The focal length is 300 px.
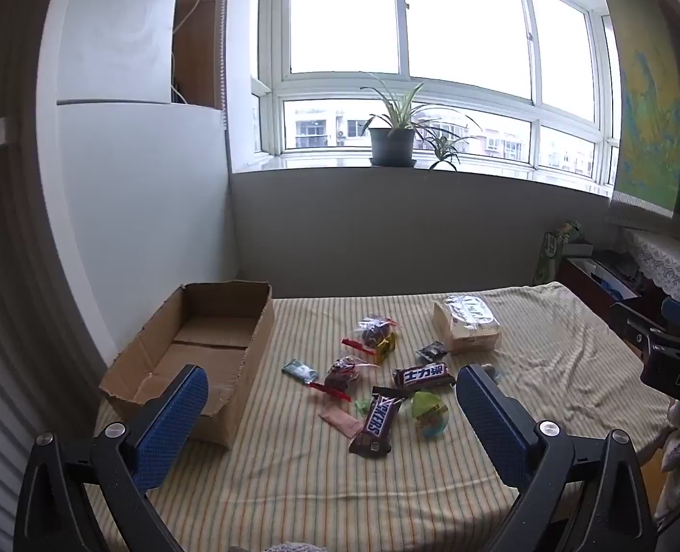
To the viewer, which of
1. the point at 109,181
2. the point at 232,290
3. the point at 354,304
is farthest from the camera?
the point at 354,304

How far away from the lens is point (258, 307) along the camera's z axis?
0.465 metres

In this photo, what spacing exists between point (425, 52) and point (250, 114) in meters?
1.066

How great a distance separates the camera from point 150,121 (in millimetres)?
389

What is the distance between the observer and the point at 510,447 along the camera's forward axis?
0.211 feet

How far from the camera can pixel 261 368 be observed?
372mm

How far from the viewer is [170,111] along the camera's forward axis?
1.464 feet

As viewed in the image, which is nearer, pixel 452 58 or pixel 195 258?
pixel 195 258

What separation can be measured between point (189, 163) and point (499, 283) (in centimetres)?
107.3

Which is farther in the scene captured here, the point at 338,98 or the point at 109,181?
the point at 338,98

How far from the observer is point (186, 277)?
22.58 inches

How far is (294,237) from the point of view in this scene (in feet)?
2.978

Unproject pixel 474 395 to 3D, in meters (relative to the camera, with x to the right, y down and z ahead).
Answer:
(0.047, 0.041, 0.090)

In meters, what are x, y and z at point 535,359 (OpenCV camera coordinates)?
(0.293, 0.123, 0.361)

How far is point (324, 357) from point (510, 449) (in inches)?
13.50

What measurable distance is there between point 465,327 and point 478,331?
19mm

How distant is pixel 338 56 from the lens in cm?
126.2

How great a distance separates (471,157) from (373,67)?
2.432ft

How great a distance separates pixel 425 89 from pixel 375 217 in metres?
0.998

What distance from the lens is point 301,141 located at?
4.862 feet

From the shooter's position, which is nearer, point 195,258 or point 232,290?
point 232,290

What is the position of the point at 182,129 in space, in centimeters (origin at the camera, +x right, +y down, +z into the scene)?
(-33.2, -31.4, 51.1)

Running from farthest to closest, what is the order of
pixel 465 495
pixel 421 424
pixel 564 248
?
pixel 564 248 → pixel 421 424 → pixel 465 495
